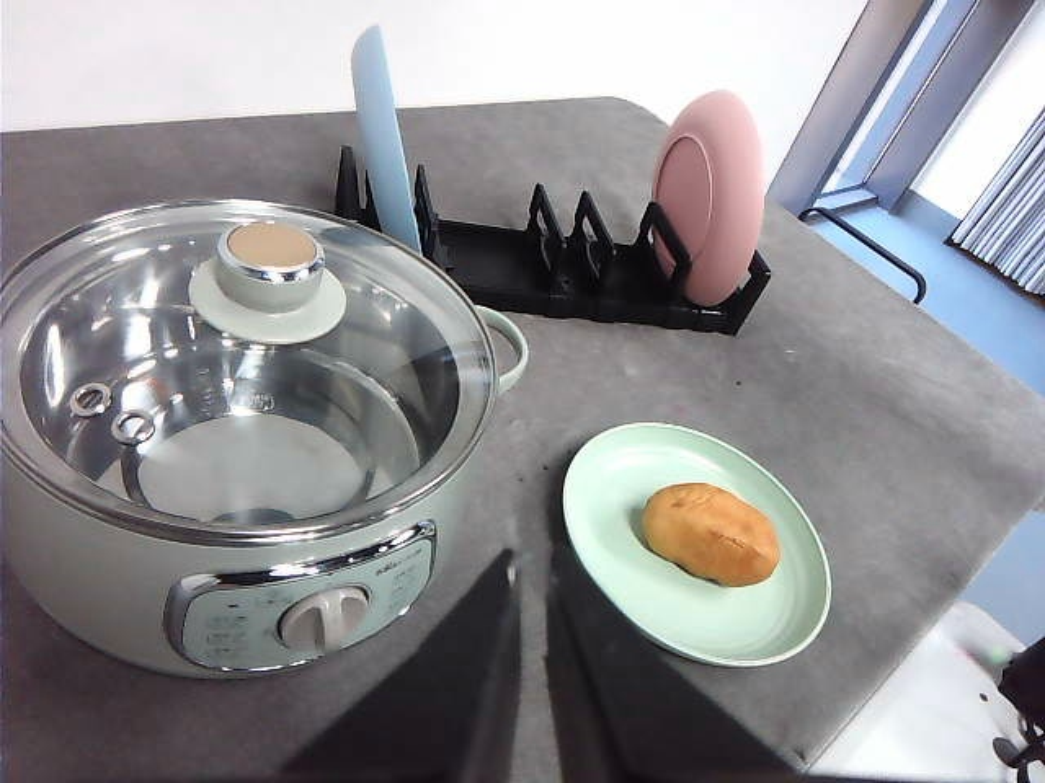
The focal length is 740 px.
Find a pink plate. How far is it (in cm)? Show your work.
Pixel: (709, 167)
Opposite edges: (703, 95), (713, 304)
Span in pixels = √((713 − 703)² + (304 − 95)²) = 209 px
Real span ≈ 19.1 cm
Depth = focal length × real span ÷ span in pixels = 740 × 19.1 ÷ 209 = 67.6 cm
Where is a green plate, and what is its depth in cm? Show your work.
Pixel: (706, 620)
Opposite edges: (592, 439), (802, 649)
Span in pixels = √((802 − 592)² + (649 − 439)²) = 297 px
Real span ≈ 20.4 cm
Depth = focal length × real span ÷ span in pixels = 740 × 20.4 ÷ 297 = 50.8 cm
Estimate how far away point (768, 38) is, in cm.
138.8
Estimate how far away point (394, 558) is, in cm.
34.2
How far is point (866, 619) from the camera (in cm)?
55.3
